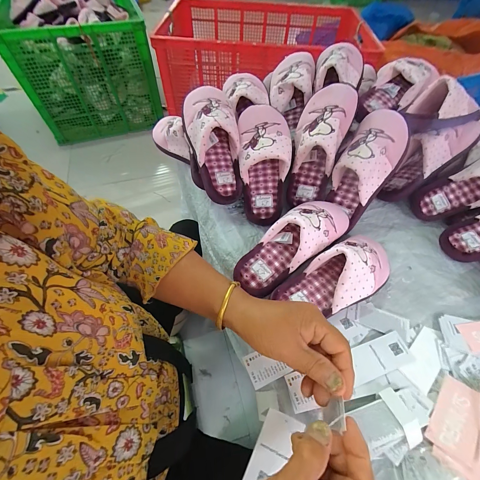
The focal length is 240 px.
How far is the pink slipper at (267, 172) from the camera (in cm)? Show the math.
Opposite edges: (261, 104), (265, 226)
True size across the view: about 24.2 cm
Apparent size = sqrt((265 - 261)^2 + (226 - 104)^2) = 122 px
Distance from the camera = focal length * true size / apparent size = 240 * 24.2 / 122 = 47.6 cm
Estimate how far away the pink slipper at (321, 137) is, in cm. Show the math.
Opposite edges: (340, 83), (290, 207)
True size across the view: about 26.8 cm
Apparent size = sqrt((340 - 290)^2 + (207 - 83)^2) = 134 px
Distance from the camera = focal length * true size / apparent size = 240 * 26.8 / 134 = 48.0 cm
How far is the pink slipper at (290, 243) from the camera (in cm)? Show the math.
Opposite edges: (240, 286), (339, 205)
True size across the view: about 22.0 cm
Apparent size = sqrt((339 - 240)^2 + (286 - 205)^2) = 128 px
Distance from the camera = focal length * true size / apparent size = 240 * 22.0 / 128 = 41.2 cm
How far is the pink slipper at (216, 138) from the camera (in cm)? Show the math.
Opposite edges: (201, 86), (225, 204)
True size across the view: about 23.4 cm
Apparent size = sqrt((225 - 201)^2 + (204 - 86)^2) = 120 px
Distance from the camera = focal length * true size / apparent size = 240 * 23.4 / 120 = 46.8 cm
